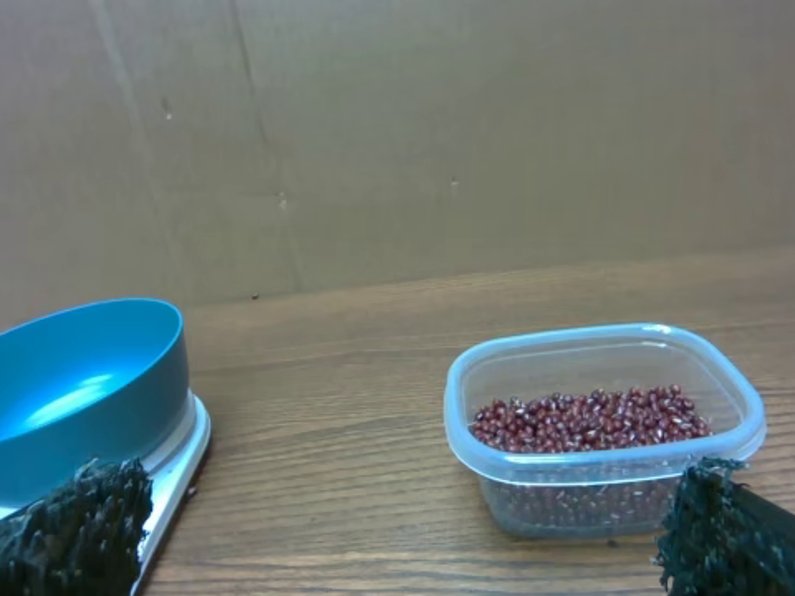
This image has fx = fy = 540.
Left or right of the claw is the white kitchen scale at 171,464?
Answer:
left
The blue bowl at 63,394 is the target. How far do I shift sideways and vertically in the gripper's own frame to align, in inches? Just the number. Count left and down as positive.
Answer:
[+10.6, +6.6]
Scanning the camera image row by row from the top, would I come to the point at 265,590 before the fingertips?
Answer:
no
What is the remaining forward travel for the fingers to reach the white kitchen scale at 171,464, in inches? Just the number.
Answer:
8.1
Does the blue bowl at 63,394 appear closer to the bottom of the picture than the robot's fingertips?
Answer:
no
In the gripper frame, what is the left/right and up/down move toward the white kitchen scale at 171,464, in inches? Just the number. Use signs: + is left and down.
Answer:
[+6.5, +7.1]
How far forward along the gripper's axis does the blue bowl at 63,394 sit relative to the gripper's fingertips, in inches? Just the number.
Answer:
10.5
